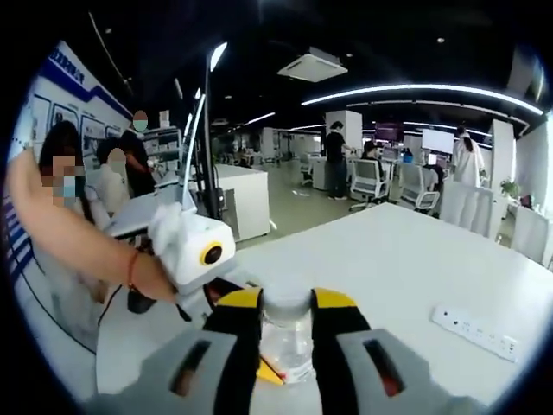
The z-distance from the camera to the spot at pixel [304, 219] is 256 cm.
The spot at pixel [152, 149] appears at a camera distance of 349 cm.
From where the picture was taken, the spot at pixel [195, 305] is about 15 cm away.
